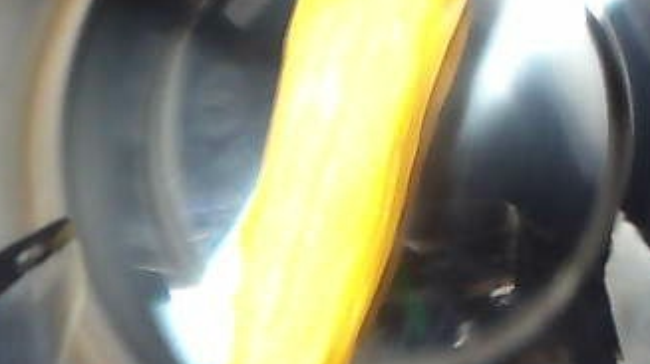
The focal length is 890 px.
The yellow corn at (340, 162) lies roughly 2.5 inches from the fingertips.
